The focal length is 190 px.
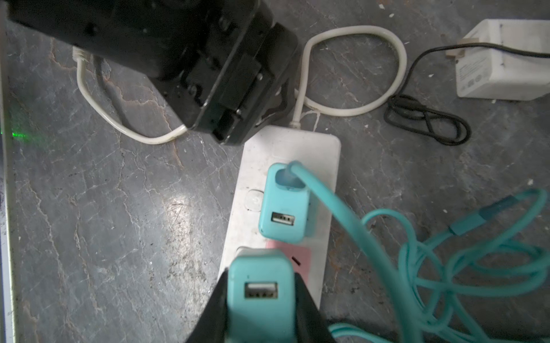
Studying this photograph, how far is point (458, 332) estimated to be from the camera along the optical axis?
0.151 metres

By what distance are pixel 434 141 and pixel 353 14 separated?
0.148m

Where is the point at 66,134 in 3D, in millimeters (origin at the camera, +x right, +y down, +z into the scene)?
(-217, -38, 212)

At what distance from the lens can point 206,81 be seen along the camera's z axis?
0.308 ft

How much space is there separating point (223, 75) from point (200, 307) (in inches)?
7.10

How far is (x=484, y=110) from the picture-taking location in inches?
7.01

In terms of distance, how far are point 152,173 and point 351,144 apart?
199 millimetres

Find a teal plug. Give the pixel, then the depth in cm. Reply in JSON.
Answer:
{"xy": [255, 312], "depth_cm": 6.8}

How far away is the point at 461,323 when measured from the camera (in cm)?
15.3

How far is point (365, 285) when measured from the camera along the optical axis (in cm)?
16.3

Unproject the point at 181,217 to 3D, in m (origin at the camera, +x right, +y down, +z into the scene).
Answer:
(-0.079, 0.042, 0.186)

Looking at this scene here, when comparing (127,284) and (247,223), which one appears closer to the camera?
(247,223)

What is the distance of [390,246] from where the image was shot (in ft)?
0.546

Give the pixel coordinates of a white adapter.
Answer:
[503, 62]

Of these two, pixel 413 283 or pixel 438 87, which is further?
pixel 438 87

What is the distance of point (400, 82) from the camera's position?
188 millimetres

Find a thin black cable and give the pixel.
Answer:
[428, 122]

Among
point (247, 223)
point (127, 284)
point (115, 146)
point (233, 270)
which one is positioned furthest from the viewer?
point (115, 146)

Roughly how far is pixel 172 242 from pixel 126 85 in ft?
0.562

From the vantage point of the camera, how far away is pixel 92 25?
0.228 ft
